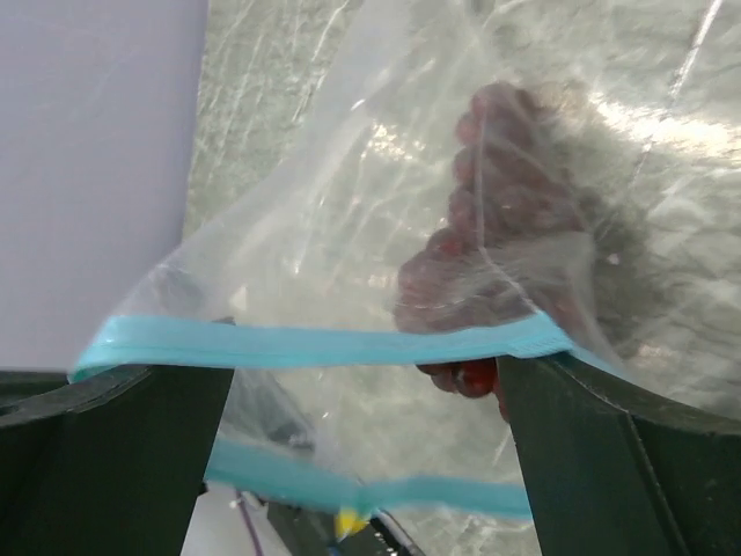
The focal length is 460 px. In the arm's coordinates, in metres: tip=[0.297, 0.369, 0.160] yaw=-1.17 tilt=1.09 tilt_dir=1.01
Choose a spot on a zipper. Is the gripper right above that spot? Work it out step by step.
Zipper: pixel (325, 343)
Spot straight below the gripper: (563, 299)
Offset right in the image: about 0.021 m (measured in the arm's xy plane; from this camera angle, the point appears left of the landing spot)
Offset up in the image: about 0.004 m
Image right, in the arm's axes = (cos(yaw), sin(yaw)) = (cos(-1.17), sin(-1.17)) = (0.390, -0.921)
Image up, in the arm's axes = (-sin(yaw), cos(yaw)) = (0.921, 0.390)
Move = offset right * image right + offset up * image up = 0.021 * (0.390, -0.921) + 0.004 * (0.921, 0.390) = (0.012, -0.018) m
Goal = tip + move = (0.297, 0.369) + (0.012, -0.018) = (0.309, 0.351) m
Length of the move = sqrt(0.012^2 + (-0.018)^2) = 0.022 m
Lined up (within 0.02 m)? 0.022 >= 0.02, so no
